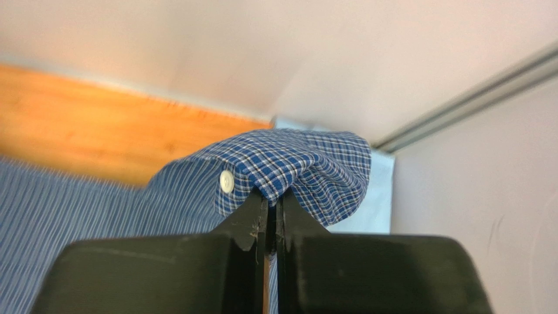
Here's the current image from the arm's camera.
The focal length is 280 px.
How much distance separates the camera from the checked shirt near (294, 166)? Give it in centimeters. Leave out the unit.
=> 12.3
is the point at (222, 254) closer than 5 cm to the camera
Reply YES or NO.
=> YES
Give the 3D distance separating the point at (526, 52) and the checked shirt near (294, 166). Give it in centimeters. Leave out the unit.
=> 40.2
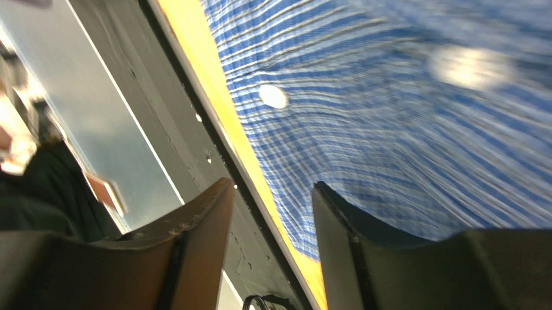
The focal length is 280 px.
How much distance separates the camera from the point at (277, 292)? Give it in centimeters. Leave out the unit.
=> 30.1
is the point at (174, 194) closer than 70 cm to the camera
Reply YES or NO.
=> YES
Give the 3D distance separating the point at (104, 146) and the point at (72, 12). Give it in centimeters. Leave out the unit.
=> 21.6
